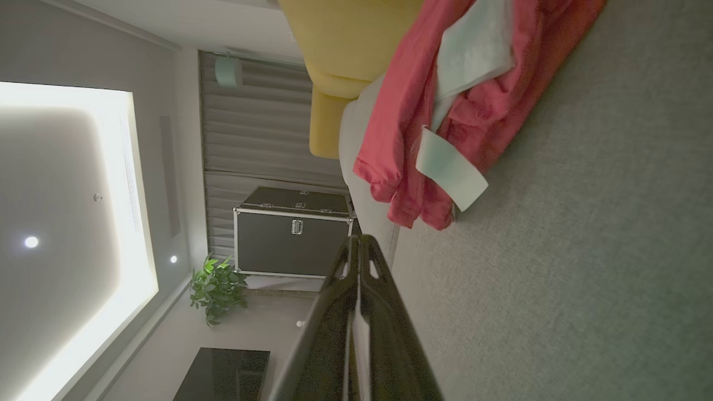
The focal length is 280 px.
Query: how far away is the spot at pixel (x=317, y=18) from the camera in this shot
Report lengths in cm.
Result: approximately 60.1 cm
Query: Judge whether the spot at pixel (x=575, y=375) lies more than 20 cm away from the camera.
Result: no
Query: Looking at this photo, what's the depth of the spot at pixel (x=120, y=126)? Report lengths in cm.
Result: approximately 238.8 cm
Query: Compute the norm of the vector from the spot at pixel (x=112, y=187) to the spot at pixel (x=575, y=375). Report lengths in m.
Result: approximately 3.233 m
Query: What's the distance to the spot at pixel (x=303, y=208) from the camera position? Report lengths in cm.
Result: approximately 290.6 cm
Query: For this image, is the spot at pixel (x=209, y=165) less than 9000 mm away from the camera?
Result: yes
